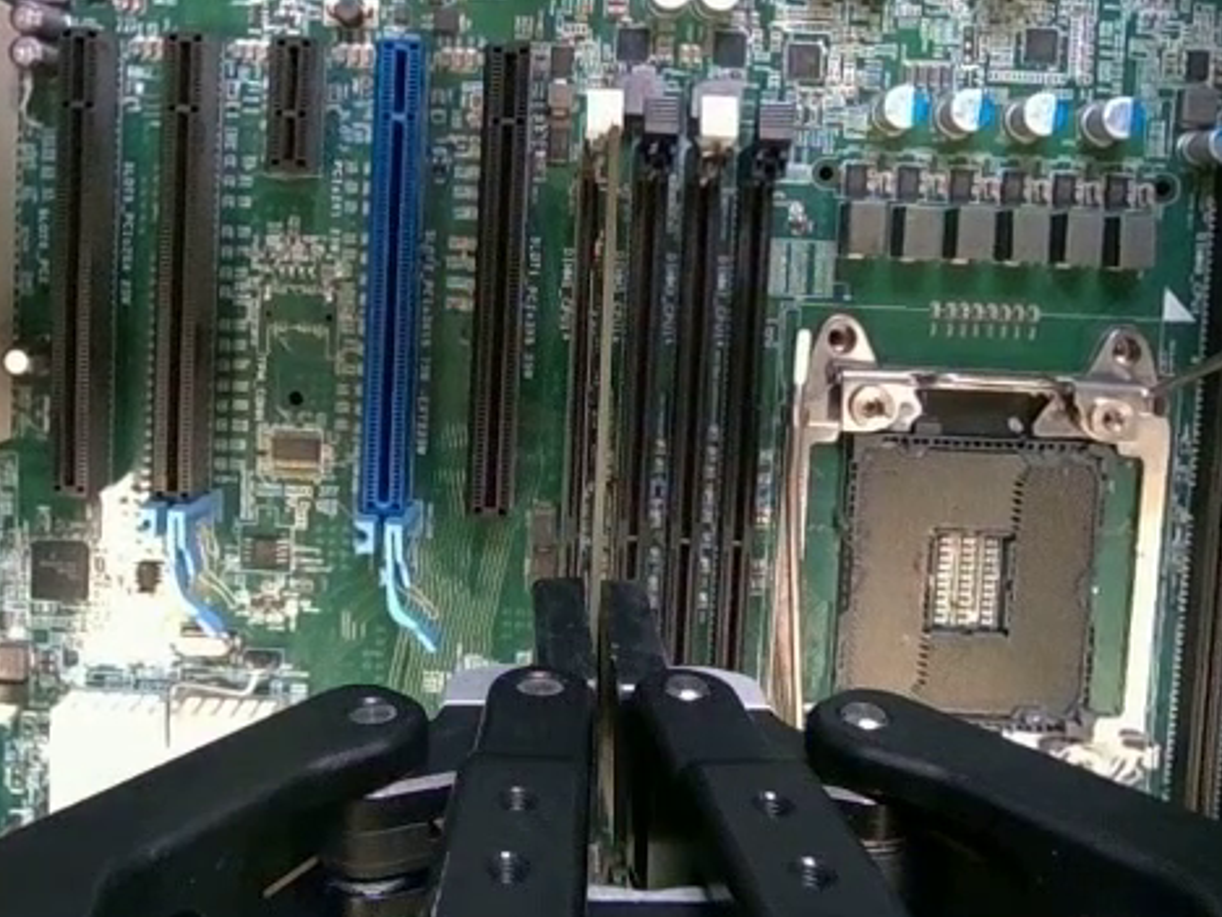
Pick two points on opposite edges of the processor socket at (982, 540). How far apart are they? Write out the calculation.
True size ≈ 7.5 cm
Edge pixels: (788, 528), (1163, 552)
Size in the image = √((1163 - 788)² + (552 - 528)²) = 376 px
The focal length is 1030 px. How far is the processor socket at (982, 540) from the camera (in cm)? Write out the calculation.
Distance from the camera = focal length × true size / size in the image = 1030 × 7.5 / 376 = 20.5 cm
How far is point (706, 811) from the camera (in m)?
0.084
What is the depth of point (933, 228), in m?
0.193
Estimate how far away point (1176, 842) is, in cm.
7.9
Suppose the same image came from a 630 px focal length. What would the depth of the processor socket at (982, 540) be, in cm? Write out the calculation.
Distance from the camera = focal length × true size / size in the image = 630 × 7.5 / 376 = 12.6 cm
